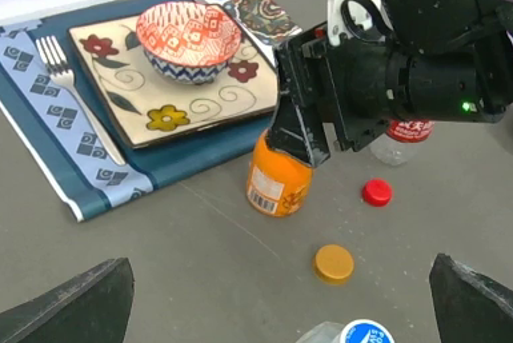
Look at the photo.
[request] Gripper's trailing side when heading for the small round red plastic cap at (377, 194), camera view: left or right?
[reply] left
[request] Sweeping the short orange bottle at (279, 178) away from the small round red plastic cap at (377, 194) means moving it which way in the image, right or left?
[reply] left
